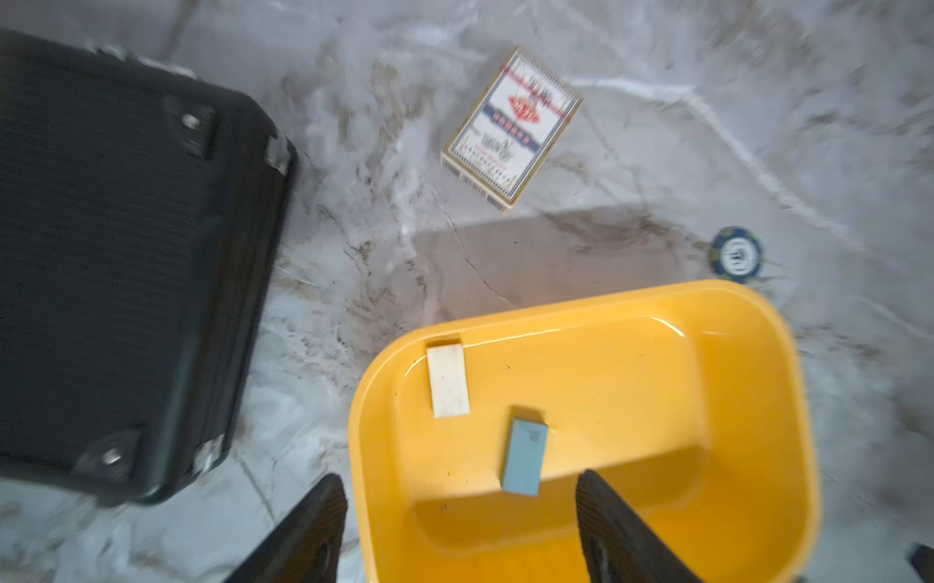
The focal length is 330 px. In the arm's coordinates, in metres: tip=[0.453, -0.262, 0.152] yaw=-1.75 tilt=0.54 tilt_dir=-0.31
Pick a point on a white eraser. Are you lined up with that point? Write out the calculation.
White eraser: pixel (447, 381)
Going straight down, the gripper lands at: (447, 396)
Offset right in the picture ≈ -0.001 m
Offset up in the picture ≈ 0.009 m
Picture right, in the arm's axes = (cos(yaw), sin(yaw)) = (cos(-1.75), sin(-1.75)) = (-0.178, -0.984)
Picture up, in the arm's axes = (-sin(yaw), cos(yaw)) = (0.984, -0.178)
Move = offset right × picture right + offset up × picture up = -0.001 × (-0.178, -0.984) + 0.009 × (0.984, -0.178) = (0.009, -0.001) m
Target = tip + move = (0.453, -0.262) + (0.009, -0.001) = (0.462, -0.263) m
Distance to move = √(0.009² + (-0.001)²) = 0.009 m
Lined up (within 0.02 m)? 0.009 < 0.02, so yes
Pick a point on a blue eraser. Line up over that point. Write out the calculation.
Blue eraser: pixel (526, 456)
Going straight down, the gripper lands at: (447, 396)
Offset right in the picture ≈ 0.051 m
Offset up in the picture ≈ -0.037 m
Picture right, in the arm's axes = (cos(yaw), sin(yaw)) = (cos(-1.75), sin(-1.75)) = (-0.178, -0.984)
Picture up, in the arm's axes = (-sin(yaw), cos(yaw)) = (0.984, -0.178)
Move = offset right × picture right + offset up × picture up = 0.051 × (-0.178, -0.984) + (-0.037) × (0.984, -0.178) = (-0.045, -0.044) m
Target = tip + move = (0.453, -0.262) + (-0.045, -0.044) = (0.408, -0.306) m
Distance to move = √((-0.045)² + (-0.044)²) = 0.063 m
Lined up before the move (within 0.02 m)? 0.063 ≥ 0.02, so no
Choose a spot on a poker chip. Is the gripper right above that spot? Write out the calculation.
Poker chip: pixel (736, 253)
Going straight down, the gripper lands at: (447, 396)
Offset right in the picture ≈ 0.213 m
Offset up in the picture ≈ 0.092 m
Picture right, in the arm's axes = (cos(yaw), sin(yaw)) = (cos(-1.75), sin(-1.75)) = (-0.178, -0.984)
Picture up, in the arm's axes = (-sin(yaw), cos(yaw)) = (0.984, -0.178)
Move = offset right × picture right + offset up × picture up = 0.213 × (-0.178, -0.984) + 0.092 × (0.984, -0.178) = (0.053, -0.226) m
Target = tip + move = (0.453, -0.262) + (0.053, -0.226) = (0.506, -0.488) m
Distance to move = √(0.053² + (-0.226)²) = 0.232 m
Lined up (within 0.02 m)? 0.232 ≥ 0.02, so no
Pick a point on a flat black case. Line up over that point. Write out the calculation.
Flat black case: pixel (126, 263)
Going straight down, the gripper lands at: (447, 396)
Offset right in the picture ≈ -0.158 m
Offset up in the picture ≈ 0.072 m
Picture right, in the arm's axes = (cos(yaw), sin(yaw)) = (cos(-1.75), sin(-1.75)) = (-0.178, -0.984)
Picture up, in the arm's axes = (-sin(yaw), cos(yaw)) = (0.984, -0.178)
Move = offset right × picture right + offset up × picture up = -0.158 × (-0.178, -0.984) + 0.072 × (0.984, -0.178) = (0.099, 0.143) m
Target = tip + move = (0.453, -0.262) + (0.099, 0.143) = (0.552, -0.119) m
Distance to move = √(0.099² + 0.143²) = 0.174 m
Lined up before the move (within 0.02 m)? 0.174 ≥ 0.02, so no
